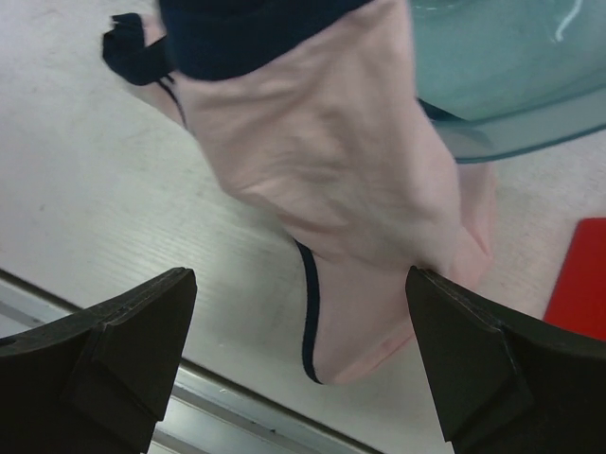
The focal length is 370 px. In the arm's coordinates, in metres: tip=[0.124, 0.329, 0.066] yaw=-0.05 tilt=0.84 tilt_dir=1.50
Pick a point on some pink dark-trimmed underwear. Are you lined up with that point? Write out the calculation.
Pink dark-trimmed underwear: pixel (331, 161)
Going straight down, the gripper lands at: (292, 254)
Error right in the picture: about 0.012 m
Error up in the picture: about 0.041 m
Picture right, in the arm's axes = (cos(yaw), sin(yaw)) = (cos(-0.05), sin(-0.05)) = (0.999, -0.050)
Picture up, in the arm's axes = (-sin(yaw), cos(yaw)) = (0.050, 0.999)
Move = error right * picture right + error up * picture up = 0.012 * (0.999, -0.050) + 0.041 * (0.050, 0.999) = (0.014, 0.040) m
Goal = tip + move = (0.124, 0.329) + (0.014, 0.040) = (0.138, 0.369) m
Distance to move = sqrt(0.014^2 + 0.040^2) = 0.042 m
Lined up (within 0.02 m)? 0.042 >= 0.02, so no
